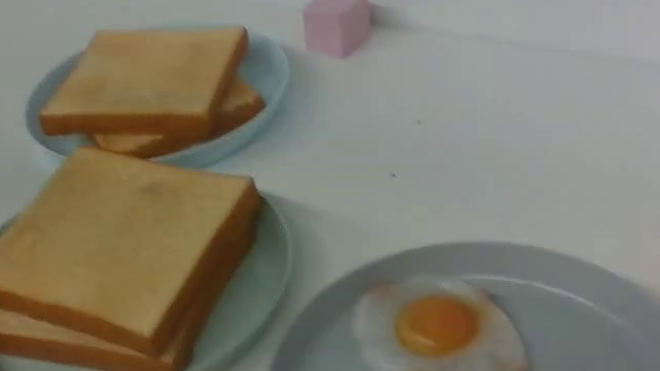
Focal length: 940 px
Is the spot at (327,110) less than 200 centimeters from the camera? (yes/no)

Yes

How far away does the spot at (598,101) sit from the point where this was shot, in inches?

24.0 inches

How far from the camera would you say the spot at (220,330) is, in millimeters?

481 millimeters

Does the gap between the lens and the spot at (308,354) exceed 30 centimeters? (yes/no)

Yes

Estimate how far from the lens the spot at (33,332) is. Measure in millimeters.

470 millimeters

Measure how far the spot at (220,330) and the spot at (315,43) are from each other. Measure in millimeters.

281 millimeters

